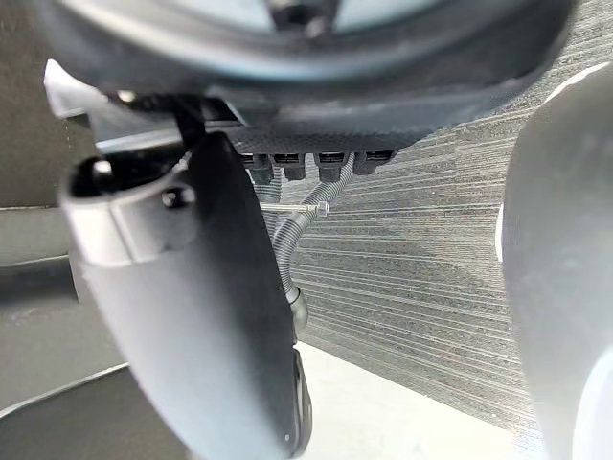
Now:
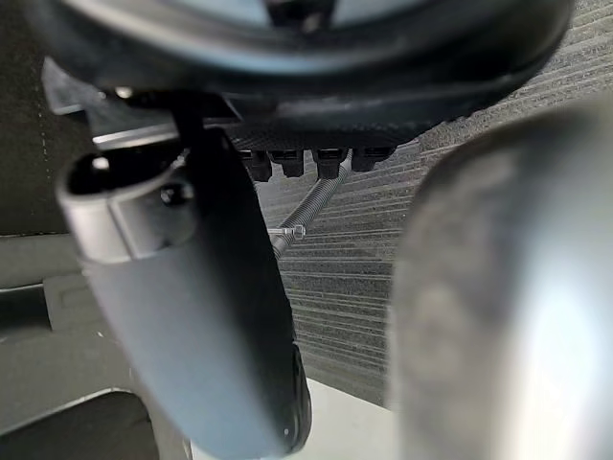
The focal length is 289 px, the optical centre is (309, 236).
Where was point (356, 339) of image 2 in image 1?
[375, 318]
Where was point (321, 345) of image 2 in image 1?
[339, 321]
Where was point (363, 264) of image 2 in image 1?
[386, 244]
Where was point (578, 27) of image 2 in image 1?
out of view
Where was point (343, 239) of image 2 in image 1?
[366, 216]
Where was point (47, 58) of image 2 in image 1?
on the gripper
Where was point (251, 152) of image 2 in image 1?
on the gripper
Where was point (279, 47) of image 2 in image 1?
on the gripper
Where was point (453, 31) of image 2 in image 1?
on the gripper
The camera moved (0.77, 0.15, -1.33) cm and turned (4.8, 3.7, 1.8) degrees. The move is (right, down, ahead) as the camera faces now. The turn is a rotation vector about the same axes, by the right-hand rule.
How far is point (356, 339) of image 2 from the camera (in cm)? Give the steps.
In image 1: (375, 318)
Lens distortion: small
With the camera's turn undone = (375, 318) rotated by (-4.8, -3.7, -1.8) degrees = (360, 342)
Disparity in x = 360 - 356 = 4 px, too small to triangulate
Estimated depth ≈ 79.9 cm
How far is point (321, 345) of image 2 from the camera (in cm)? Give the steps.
In image 1: (339, 321)
Lens distortion: small
With the camera's turn undone = (339, 321) rotated by (-4.8, -3.7, -1.8) degrees = (324, 347)
Disparity in x = 324 - 321 = 3 px, too small to triangulate
Estimated depth ≈ 89.0 cm
